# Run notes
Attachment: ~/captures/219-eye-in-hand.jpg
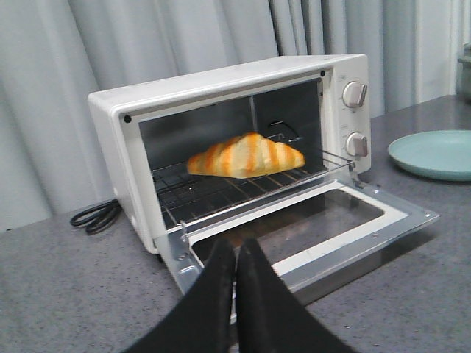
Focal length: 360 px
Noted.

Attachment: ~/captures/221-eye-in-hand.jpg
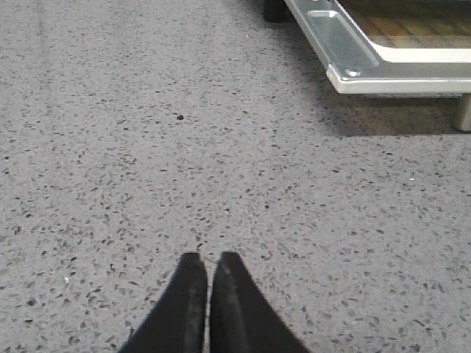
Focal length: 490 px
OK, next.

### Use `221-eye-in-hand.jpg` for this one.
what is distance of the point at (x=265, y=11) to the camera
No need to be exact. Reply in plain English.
The distance from the camera to the point at (x=265, y=11) is 38 cm.

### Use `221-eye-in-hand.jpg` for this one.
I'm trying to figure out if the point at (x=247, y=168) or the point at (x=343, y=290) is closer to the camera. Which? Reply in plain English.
Between the point at (x=247, y=168) and the point at (x=343, y=290), the one more in the foreground is the point at (x=343, y=290).

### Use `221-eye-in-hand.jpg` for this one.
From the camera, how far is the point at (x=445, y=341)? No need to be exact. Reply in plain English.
The distance from the camera to the point at (x=445, y=341) is 16 cm.

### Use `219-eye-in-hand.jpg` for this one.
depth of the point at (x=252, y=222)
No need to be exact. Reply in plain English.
The z-distance from the camera to the point at (x=252, y=222) is 51 cm.

